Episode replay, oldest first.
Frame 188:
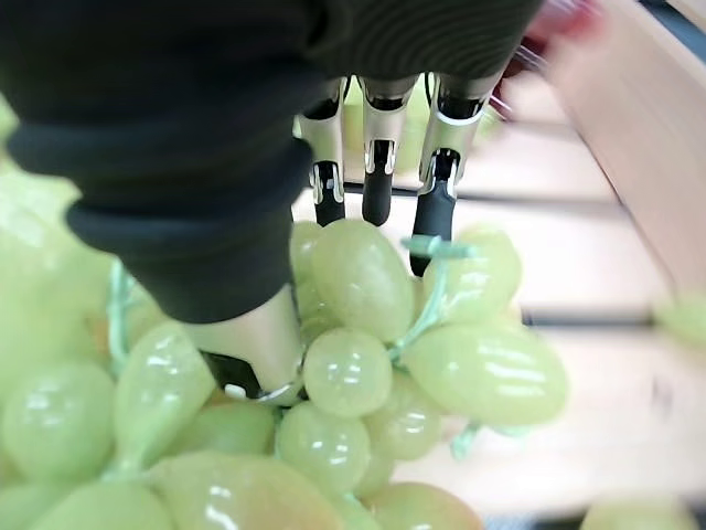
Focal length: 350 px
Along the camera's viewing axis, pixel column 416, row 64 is 7 cm out.
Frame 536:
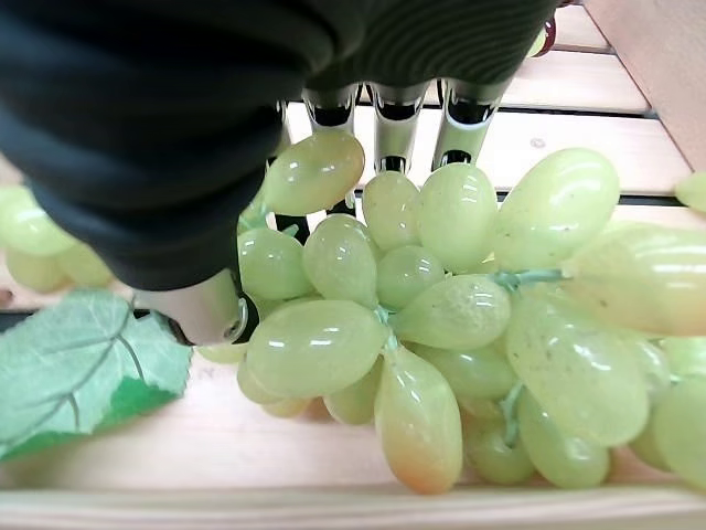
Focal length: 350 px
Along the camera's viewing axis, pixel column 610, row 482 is 13 cm out.
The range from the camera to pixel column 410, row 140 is 13 cm.
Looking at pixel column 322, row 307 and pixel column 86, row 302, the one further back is pixel column 86, row 302.
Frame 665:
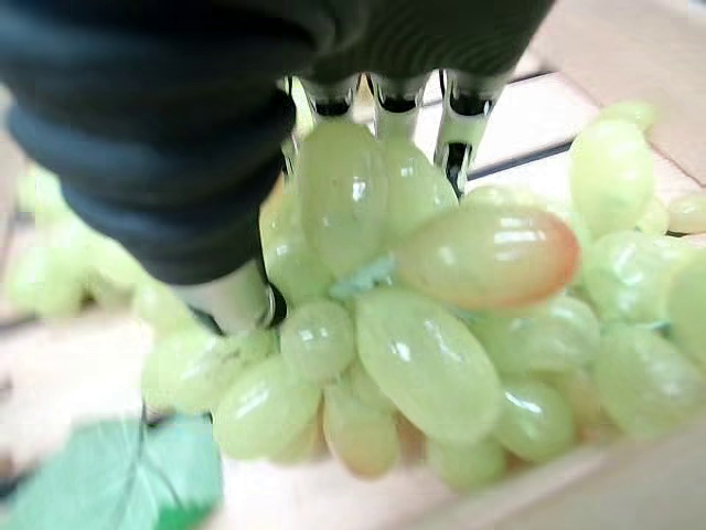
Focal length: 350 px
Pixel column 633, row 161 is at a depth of 14 cm.
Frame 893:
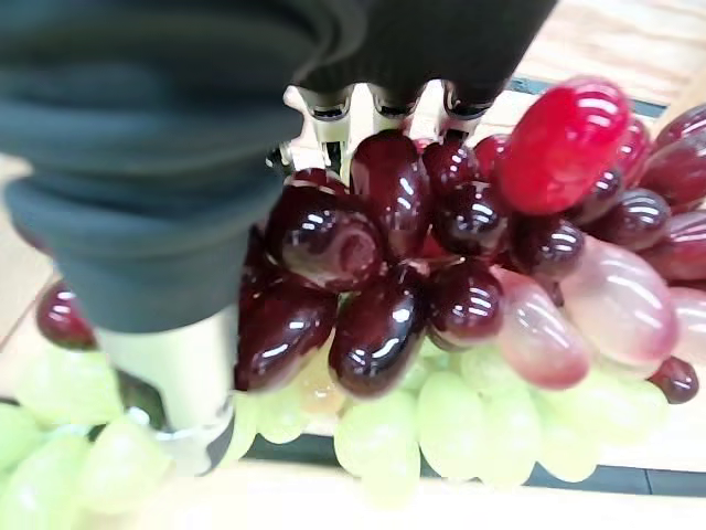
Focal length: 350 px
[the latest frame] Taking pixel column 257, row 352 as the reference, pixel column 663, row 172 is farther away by 2 cm.
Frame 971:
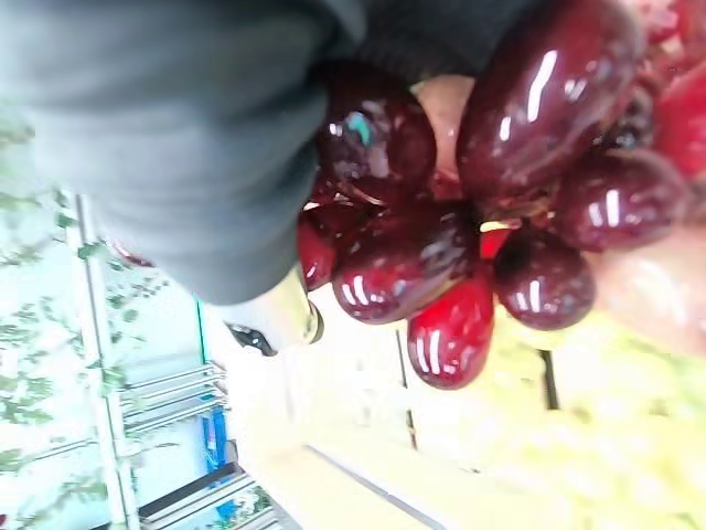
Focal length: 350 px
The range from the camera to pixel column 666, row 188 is 6 cm.
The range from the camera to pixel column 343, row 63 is 7 cm.
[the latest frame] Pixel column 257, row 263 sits 7 cm from the camera.
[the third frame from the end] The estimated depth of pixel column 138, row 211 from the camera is 5 cm.
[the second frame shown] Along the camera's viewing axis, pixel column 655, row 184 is 21 cm out.
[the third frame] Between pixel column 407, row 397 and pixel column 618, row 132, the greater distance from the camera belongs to pixel column 618, row 132.
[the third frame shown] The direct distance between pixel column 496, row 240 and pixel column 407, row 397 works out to 5 cm.
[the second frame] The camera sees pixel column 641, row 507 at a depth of 12 cm.
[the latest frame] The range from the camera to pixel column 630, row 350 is 15 cm.
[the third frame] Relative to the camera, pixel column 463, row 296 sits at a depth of 9 cm.
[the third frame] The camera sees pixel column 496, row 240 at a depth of 9 cm.
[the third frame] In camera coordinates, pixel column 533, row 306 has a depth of 10 cm.
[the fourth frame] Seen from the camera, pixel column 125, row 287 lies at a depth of 5 cm.
